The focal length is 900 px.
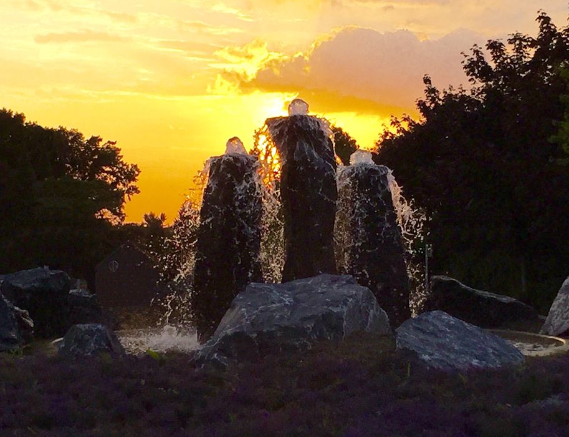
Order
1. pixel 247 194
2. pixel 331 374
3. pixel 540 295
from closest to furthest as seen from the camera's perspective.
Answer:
pixel 331 374 < pixel 247 194 < pixel 540 295

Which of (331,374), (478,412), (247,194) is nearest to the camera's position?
(478,412)

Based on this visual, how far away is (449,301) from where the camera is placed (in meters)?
20.5

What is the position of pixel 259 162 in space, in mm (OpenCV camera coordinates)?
(-474, -1060, 17094)

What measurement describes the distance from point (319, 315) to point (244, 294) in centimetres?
158

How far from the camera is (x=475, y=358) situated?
36.5 ft

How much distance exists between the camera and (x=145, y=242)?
54.8 metres

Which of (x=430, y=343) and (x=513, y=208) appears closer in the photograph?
(x=430, y=343)

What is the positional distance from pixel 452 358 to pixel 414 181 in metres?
20.6

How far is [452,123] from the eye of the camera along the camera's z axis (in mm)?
29672

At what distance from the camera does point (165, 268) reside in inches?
1599

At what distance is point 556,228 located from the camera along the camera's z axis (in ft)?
88.6

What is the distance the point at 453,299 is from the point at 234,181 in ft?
21.9

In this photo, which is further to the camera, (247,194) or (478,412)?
(247,194)

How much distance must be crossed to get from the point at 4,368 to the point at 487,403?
5.92 meters

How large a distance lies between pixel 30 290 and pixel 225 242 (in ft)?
17.9

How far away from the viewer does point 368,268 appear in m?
17.5

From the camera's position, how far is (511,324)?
20047 millimetres

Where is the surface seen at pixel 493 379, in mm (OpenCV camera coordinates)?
(2191, 1679, 9406)

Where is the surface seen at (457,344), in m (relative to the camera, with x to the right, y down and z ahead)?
(2.16, 1.58, 11.23)

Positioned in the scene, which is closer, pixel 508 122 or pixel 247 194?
pixel 247 194

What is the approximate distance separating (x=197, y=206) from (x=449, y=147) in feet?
44.7

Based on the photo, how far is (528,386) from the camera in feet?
28.8
